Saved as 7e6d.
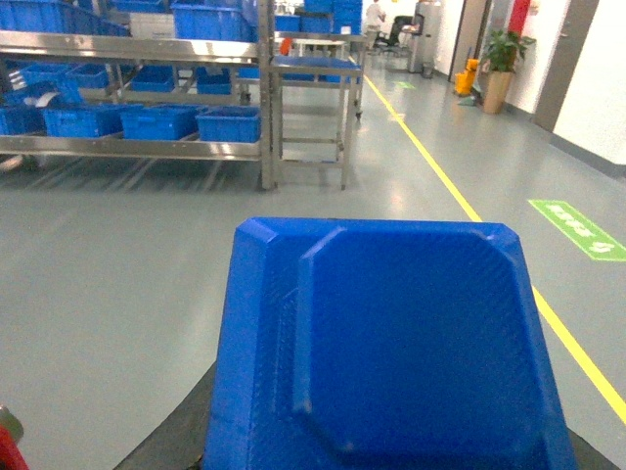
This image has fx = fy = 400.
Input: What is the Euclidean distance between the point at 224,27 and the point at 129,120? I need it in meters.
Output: 0.79 m
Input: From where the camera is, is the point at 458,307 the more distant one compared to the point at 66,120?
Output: no
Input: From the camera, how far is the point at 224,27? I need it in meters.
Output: 2.05 m
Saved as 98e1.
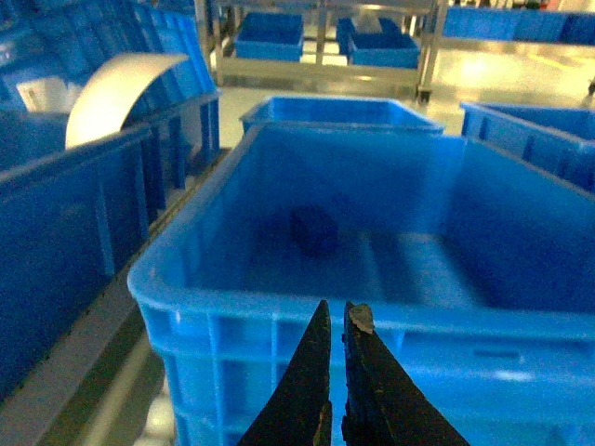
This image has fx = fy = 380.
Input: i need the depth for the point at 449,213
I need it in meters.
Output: 0.57 m
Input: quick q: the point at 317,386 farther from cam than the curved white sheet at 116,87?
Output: no
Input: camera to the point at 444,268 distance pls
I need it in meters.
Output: 0.51 m
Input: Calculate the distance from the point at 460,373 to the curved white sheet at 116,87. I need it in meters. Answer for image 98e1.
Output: 0.50 m
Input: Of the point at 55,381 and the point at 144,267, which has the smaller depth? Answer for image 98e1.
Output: the point at 144,267
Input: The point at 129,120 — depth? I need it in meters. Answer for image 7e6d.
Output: 2.32 m
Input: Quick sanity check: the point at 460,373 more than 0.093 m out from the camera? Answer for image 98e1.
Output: yes
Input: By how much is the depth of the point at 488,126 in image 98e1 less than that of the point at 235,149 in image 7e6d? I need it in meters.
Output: 1.57 m
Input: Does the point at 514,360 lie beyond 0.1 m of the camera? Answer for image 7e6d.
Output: no
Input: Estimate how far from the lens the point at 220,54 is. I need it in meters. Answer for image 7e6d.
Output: 2.09 m
